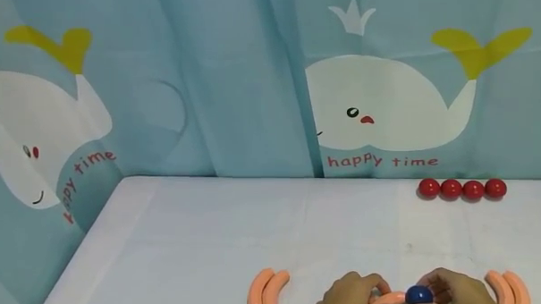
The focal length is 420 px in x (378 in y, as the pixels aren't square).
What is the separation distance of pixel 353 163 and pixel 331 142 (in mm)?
70

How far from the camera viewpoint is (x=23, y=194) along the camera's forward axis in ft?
1.991

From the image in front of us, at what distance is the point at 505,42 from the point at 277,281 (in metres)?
0.453

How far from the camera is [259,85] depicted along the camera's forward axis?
0.594 m

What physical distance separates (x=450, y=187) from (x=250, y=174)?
34.6cm

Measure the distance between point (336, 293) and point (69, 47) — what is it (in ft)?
1.621

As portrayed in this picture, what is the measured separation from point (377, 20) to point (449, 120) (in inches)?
8.69

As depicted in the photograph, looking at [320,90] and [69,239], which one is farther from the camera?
[69,239]

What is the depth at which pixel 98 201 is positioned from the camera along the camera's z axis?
79.8 centimetres

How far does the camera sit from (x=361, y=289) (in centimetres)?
49.3

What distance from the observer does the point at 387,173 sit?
0.714m

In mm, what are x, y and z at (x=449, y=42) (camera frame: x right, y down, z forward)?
(214, -146, 475)

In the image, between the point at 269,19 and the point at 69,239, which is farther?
the point at 69,239

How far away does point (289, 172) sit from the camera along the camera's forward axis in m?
0.748

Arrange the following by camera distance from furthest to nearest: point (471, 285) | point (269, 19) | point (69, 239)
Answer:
point (69, 239) > point (269, 19) > point (471, 285)

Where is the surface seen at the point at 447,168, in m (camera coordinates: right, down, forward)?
(0.296, 0.031, 0.677)

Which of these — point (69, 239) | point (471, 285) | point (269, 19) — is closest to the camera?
point (471, 285)

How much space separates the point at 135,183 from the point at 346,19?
0.525 metres

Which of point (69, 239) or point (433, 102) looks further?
point (69, 239)

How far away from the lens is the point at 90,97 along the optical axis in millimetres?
693

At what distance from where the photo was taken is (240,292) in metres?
0.597

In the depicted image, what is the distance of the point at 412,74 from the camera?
517 millimetres

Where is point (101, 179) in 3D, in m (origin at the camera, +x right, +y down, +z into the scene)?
(-0.291, 0.052, 0.807)
